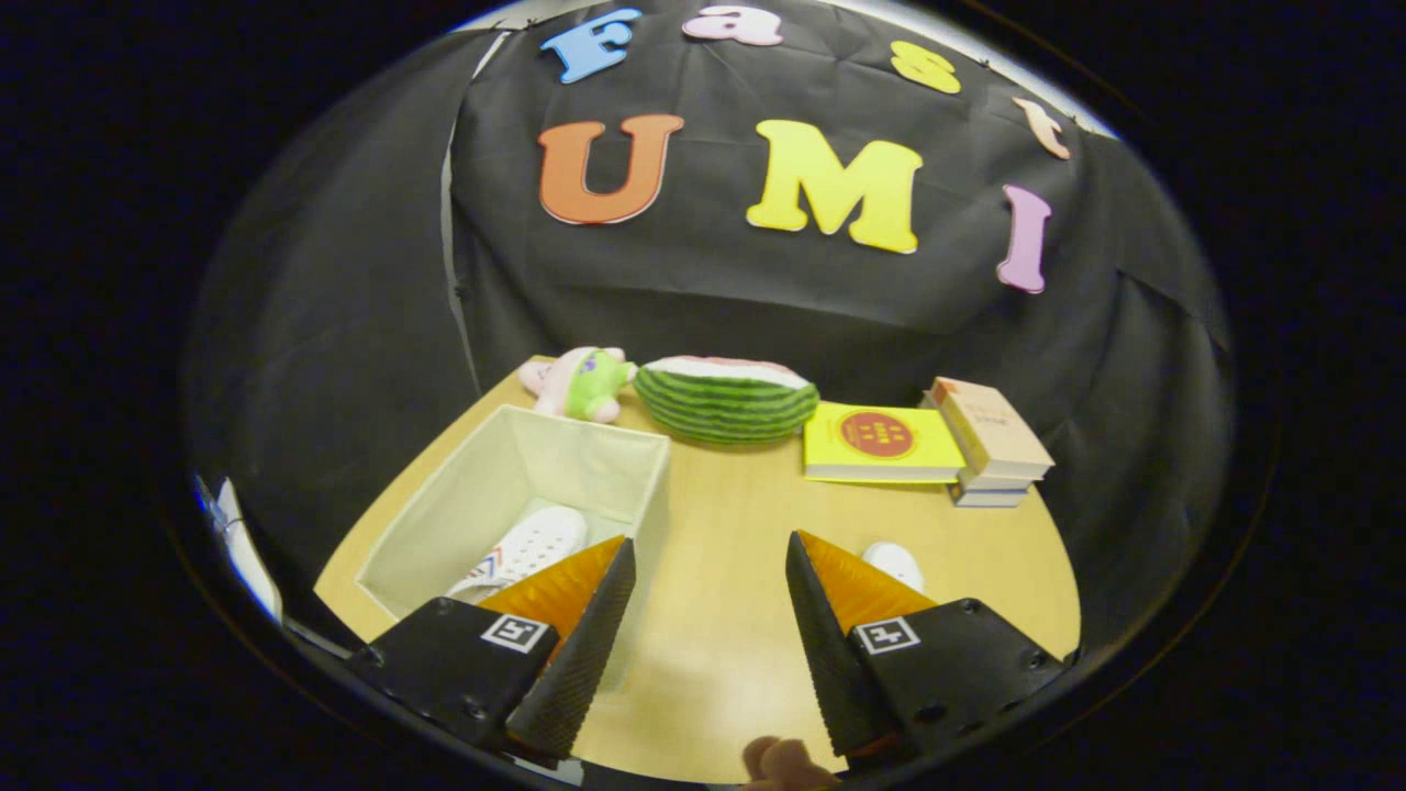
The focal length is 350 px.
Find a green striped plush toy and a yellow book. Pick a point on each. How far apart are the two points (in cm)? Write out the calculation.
Green striped plush toy: at (729, 402), depth ~ 49.8 cm
Yellow book: at (871, 443), depth ~ 53.5 cm
Offset in the image plane ~ 24.8 cm
Depth offset = 53.5 - 49.8 = 3.7 cm
Straight-line distance = sqrt(offset in the image plane**2 + depth offset**2) = sqrt(24.8**2 + 3.7**2) = 25.1 cm
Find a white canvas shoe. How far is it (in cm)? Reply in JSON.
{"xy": [891, 558], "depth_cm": 35.0}
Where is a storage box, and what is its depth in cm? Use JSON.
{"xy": [534, 463], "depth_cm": 36.6}
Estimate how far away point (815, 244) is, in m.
0.63
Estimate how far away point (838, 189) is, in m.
0.56
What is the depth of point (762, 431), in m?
0.53
